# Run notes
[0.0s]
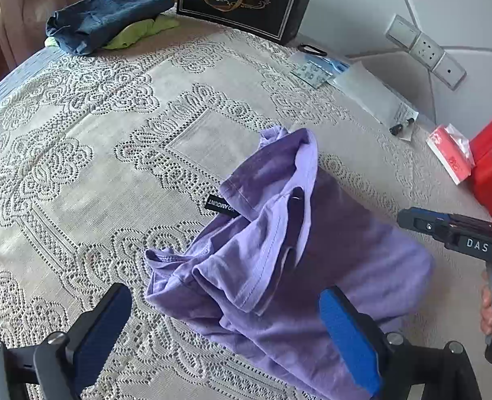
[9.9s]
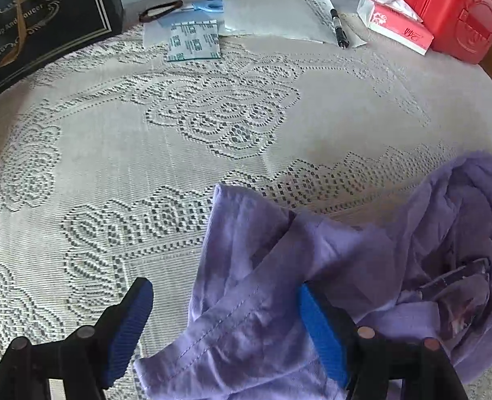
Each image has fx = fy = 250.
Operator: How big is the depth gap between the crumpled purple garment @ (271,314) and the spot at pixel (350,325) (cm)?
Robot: 3.1 centimetres
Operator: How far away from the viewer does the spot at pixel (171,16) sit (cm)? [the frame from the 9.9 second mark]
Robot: 24.9 centimetres
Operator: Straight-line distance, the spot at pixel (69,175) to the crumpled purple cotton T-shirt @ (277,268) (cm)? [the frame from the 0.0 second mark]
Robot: 23.4 centimetres
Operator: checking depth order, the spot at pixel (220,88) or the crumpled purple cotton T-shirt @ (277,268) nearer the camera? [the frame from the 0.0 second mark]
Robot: the crumpled purple cotton T-shirt @ (277,268)
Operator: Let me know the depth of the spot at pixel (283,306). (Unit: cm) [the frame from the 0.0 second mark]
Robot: 18.3 centimetres
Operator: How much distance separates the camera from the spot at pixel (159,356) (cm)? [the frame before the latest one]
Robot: 16.5 centimetres
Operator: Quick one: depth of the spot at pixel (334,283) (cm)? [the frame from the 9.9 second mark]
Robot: 12.3 centimetres
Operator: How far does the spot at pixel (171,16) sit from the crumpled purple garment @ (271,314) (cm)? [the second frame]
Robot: 34.3 centimetres
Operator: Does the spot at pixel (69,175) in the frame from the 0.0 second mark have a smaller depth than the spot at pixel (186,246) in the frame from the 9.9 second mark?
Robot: no
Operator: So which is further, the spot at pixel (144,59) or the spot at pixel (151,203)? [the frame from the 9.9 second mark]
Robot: the spot at pixel (144,59)
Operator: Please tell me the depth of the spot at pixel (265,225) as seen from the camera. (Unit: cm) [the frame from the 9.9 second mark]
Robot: 12.5 centimetres
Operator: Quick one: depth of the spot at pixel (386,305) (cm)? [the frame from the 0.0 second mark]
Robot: 19.9 centimetres
